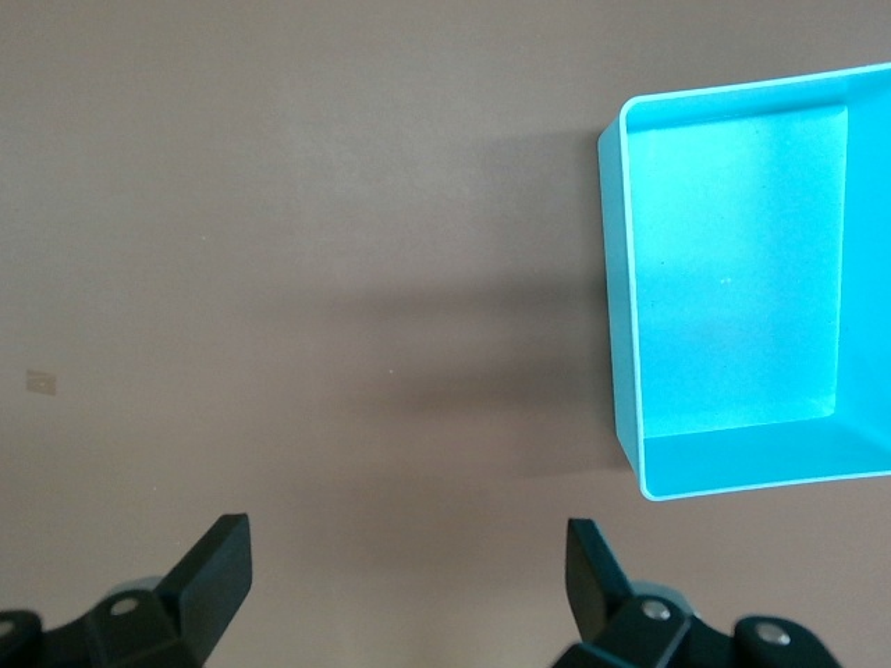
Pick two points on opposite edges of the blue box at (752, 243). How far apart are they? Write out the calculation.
Real size ~ 31.7 cm
Opposite edges: (743, 84), (768, 486)
Apparent size = sqrt((768 - 743)**2 + (486 - 84)**2) = 403 px
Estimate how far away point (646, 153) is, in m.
0.485
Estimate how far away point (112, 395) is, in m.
0.540
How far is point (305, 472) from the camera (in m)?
0.557
